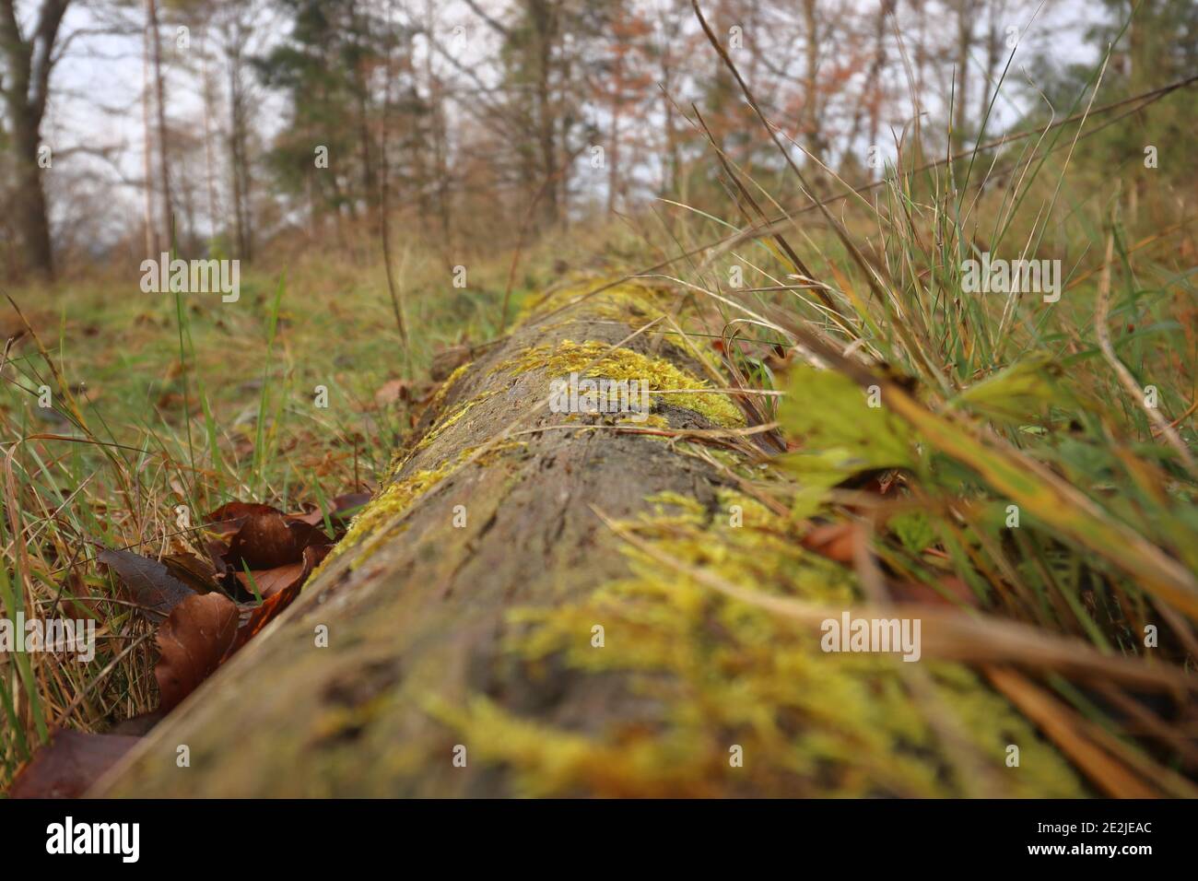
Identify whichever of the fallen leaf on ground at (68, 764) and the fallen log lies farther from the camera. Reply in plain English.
Of the fallen leaf on ground at (68, 764) and the fallen log, the more distant from the viewpoint is the fallen leaf on ground.
